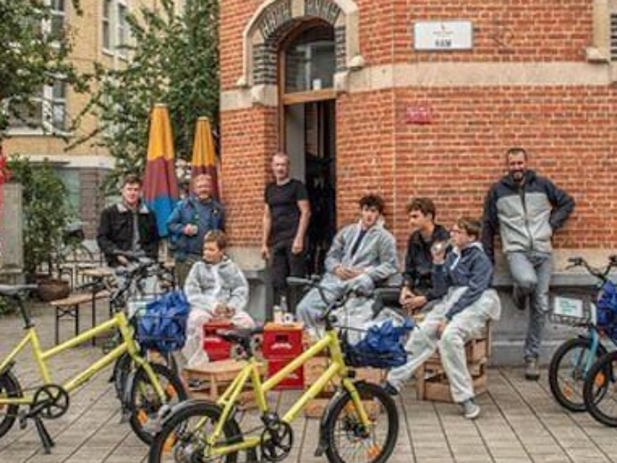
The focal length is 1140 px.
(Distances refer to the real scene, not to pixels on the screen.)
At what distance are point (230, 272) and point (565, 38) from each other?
4187 mm

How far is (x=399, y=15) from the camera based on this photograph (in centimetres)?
1121

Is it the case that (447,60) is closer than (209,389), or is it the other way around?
(209,389)

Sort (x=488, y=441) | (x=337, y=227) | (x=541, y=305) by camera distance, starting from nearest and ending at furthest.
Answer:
(x=488, y=441), (x=541, y=305), (x=337, y=227)

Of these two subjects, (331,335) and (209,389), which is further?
(209,389)

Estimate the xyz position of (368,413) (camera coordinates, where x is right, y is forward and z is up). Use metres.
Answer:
(0.38, 7.16, -1.14)

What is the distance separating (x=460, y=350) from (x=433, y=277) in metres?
1.38

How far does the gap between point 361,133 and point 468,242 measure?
297cm

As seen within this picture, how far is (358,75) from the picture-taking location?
11.7 m

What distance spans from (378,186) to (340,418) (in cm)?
469

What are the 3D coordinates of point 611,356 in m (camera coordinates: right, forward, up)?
(2.25, 8.35, -0.93)

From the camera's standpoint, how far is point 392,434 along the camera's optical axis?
286 inches

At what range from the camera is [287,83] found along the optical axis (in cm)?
1306

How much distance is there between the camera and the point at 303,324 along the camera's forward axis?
363 inches

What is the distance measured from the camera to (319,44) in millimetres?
12793

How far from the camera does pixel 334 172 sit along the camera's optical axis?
507 inches

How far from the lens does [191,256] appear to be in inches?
496

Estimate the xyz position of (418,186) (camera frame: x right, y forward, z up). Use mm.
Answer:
(1087, 11203, 439)

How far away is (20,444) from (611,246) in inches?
232

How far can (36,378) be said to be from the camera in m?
8.58

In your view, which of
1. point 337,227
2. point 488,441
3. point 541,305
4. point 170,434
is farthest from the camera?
point 337,227

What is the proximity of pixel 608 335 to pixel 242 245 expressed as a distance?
544 centimetres

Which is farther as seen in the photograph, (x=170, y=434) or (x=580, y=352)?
(x=580, y=352)
